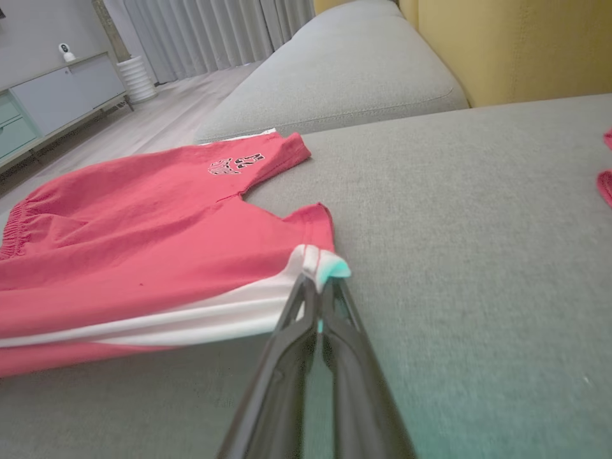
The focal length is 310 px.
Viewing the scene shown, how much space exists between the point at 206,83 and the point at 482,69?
10.542ft

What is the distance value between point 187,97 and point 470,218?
3117 mm

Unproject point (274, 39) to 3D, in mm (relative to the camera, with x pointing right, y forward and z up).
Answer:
(-328, 3441, 1989)

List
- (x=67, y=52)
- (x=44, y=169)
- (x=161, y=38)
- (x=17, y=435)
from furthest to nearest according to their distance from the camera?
(x=161, y=38) → (x=67, y=52) → (x=44, y=169) → (x=17, y=435)

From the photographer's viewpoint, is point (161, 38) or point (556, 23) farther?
point (161, 38)

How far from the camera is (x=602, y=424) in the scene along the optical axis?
105 millimetres

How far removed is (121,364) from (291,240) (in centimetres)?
12.5

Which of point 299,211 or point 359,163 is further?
point 359,163

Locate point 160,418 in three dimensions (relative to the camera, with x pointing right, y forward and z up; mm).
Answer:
(-74, 152, -95)

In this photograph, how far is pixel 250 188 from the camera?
297mm

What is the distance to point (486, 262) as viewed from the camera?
0.560 feet

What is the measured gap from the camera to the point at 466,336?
143 millimetres

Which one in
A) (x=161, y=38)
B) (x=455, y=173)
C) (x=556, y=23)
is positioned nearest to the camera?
(x=455, y=173)

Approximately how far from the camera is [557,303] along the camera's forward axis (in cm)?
14.4

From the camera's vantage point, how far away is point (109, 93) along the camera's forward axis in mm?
2749

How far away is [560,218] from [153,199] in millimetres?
321

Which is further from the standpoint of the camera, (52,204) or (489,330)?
(52,204)

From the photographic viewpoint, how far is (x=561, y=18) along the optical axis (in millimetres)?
390

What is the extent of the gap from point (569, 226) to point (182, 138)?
201.7cm

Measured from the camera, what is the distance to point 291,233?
20.5 centimetres

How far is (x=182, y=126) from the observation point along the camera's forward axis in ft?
6.989

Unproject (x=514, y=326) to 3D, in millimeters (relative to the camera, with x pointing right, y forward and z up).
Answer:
(99, 141, -45)

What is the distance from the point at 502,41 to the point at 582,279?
454mm
